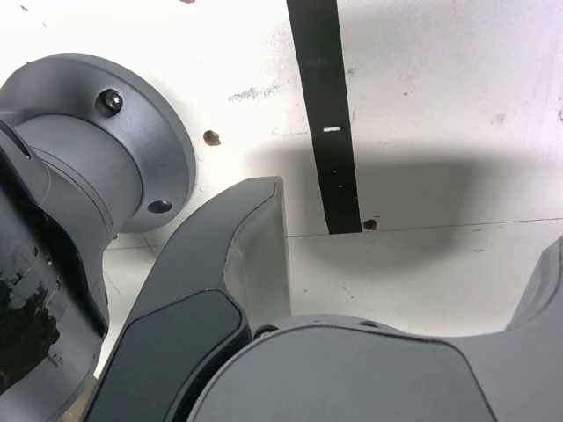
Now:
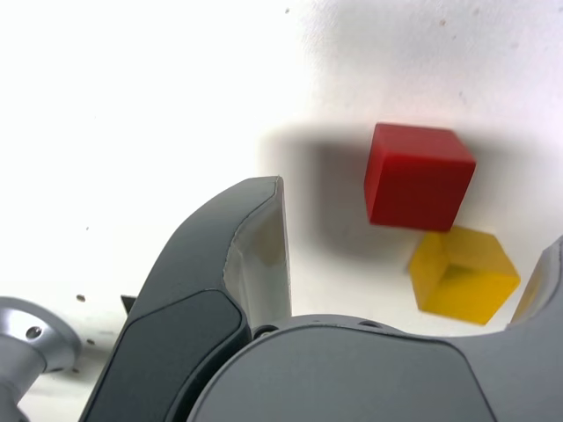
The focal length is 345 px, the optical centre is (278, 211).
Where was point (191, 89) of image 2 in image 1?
out of view
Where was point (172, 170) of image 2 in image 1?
out of view
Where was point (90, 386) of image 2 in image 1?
hidden
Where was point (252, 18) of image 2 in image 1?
out of view
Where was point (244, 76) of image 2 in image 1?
out of view
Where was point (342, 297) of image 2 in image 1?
out of view
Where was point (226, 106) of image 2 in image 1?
out of view
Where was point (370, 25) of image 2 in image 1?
out of view
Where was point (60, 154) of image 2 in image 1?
out of view
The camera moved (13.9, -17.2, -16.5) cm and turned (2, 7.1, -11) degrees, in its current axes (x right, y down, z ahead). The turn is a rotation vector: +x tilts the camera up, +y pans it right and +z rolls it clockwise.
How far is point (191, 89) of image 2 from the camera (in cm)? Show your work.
Same point in image 1: out of view, so can't triangulate
Estimated depth ≈ 18.7 cm
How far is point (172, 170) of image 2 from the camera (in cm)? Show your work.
Same point in image 1: out of view, so can't triangulate
Estimated depth ≈ 21.8 cm
